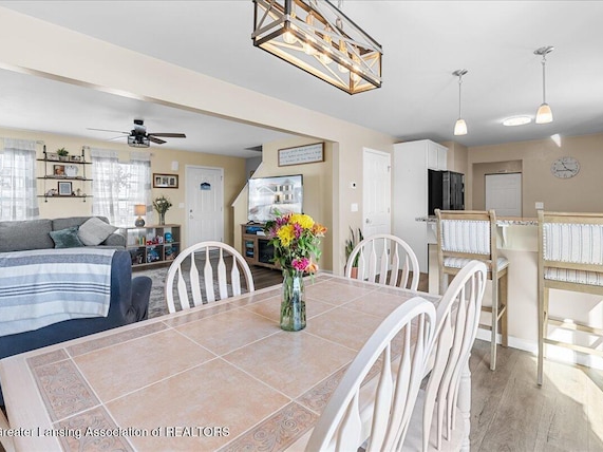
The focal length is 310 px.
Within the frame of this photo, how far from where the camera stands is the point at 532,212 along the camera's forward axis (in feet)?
19.4

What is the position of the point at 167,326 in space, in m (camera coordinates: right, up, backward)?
(-0.52, -0.39, -1.21)

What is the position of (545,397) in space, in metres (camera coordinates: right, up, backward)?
(1.48, -1.04, -1.94)

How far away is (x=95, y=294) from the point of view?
1.77 m

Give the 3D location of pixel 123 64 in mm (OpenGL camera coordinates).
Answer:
(-1356, 1222, -2364)

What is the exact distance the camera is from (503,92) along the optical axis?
3.31m

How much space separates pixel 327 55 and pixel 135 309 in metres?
2.06

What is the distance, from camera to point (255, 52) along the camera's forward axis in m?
2.43

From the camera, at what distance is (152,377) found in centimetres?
86

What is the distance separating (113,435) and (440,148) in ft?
19.3

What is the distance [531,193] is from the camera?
19.2 feet

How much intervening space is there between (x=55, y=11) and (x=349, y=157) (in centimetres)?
345

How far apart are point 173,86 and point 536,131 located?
17.8ft

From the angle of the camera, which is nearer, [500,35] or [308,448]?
[308,448]

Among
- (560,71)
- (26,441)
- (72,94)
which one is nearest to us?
(26,441)

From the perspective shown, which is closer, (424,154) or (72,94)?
(72,94)

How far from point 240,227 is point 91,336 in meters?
5.42

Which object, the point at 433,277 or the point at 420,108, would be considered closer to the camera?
the point at 433,277

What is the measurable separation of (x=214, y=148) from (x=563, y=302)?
238 inches

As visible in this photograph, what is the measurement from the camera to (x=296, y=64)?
3.90ft

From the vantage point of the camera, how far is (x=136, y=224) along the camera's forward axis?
19.6 ft

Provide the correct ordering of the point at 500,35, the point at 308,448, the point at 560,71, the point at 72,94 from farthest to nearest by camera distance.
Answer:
the point at 72,94
the point at 560,71
the point at 500,35
the point at 308,448

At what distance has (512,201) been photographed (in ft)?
20.2
